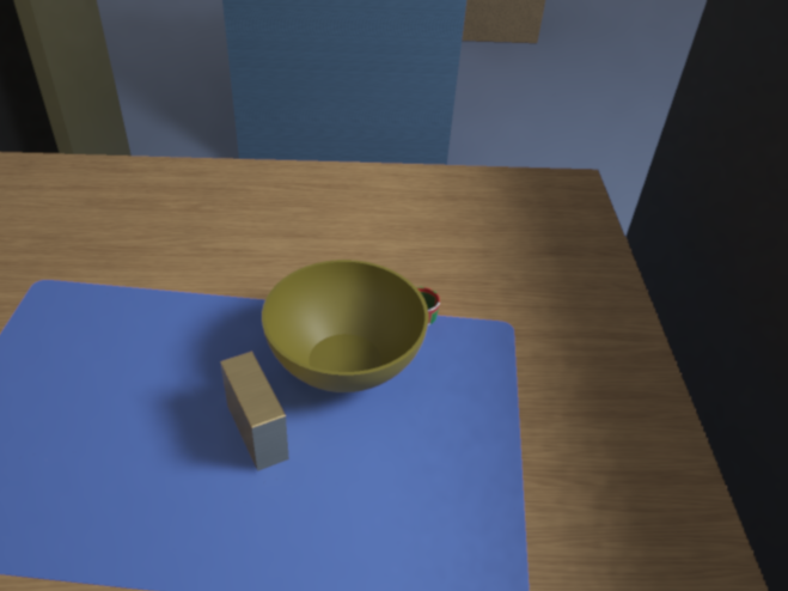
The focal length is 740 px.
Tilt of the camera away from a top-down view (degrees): 48 degrees
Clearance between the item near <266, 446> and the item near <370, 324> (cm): 1.7 cm
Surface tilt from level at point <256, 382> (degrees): 0 degrees
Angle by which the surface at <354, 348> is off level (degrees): 0 degrees
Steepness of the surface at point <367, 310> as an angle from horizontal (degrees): 50 degrees
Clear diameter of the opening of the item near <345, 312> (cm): 15.3 cm
